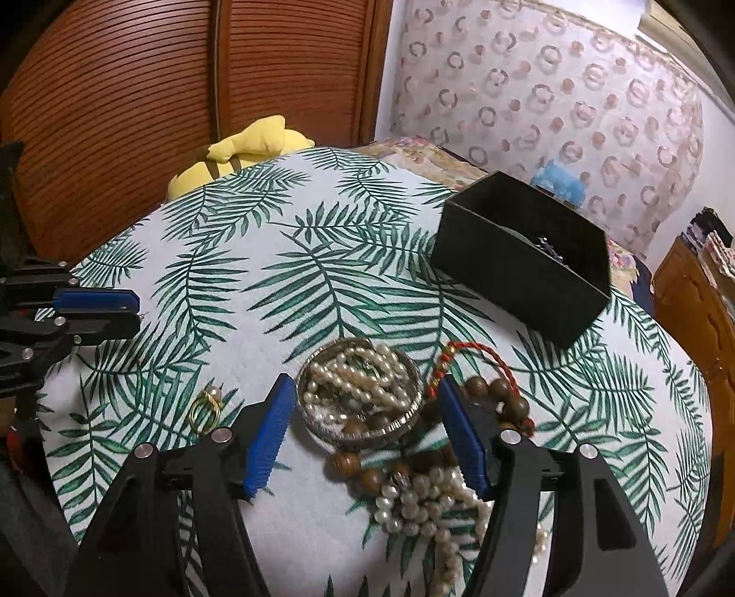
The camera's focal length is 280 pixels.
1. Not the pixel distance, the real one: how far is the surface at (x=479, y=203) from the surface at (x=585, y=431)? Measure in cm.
Best guess: 20.3 cm.
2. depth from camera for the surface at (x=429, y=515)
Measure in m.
The depth is 0.098 m.
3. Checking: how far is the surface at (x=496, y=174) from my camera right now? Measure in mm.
Its depth is about 230 mm.
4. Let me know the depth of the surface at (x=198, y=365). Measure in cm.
The depth is 14.1 cm.
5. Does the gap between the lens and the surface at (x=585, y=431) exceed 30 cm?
No
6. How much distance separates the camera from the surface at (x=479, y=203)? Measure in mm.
About 227 mm.
